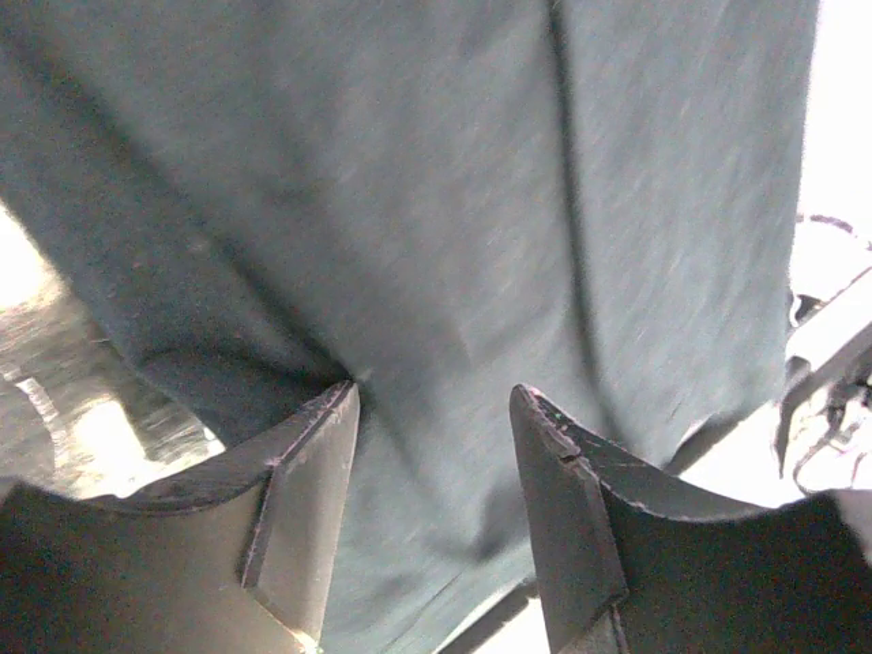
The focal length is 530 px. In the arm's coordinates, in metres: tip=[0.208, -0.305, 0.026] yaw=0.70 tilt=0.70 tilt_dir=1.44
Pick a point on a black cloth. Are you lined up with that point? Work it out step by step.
Black cloth: pixel (443, 203)
Going straight down, the gripper lands at: (414, 386)
Gap right in the image ≈ 0.010 m
Gap up in the image ≈ 0.052 m
Image right, in the arm's axes = (cos(yaw), sin(yaw)) = (cos(0.70), sin(0.70)) = (0.765, 0.644)
Image up, in the arm's axes = (-sin(yaw), cos(yaw)) = (-0.644, 0.765)
Move = gap right · image right + gap up · image up = 0.010 · (0.765, 0.644) + 0.052 · (-0.644, 0.765) = (-0.026, 0.046) m
New position = tip + move = (0.208, -0.305) + (-0.026, 0.046) = (0.182, -0.259) m
Distance to move = √((-0.026)² + 0.046²) = 0.053 m
Lined up (within 0.02 m)? 0.053 ≥ 0.02, so no
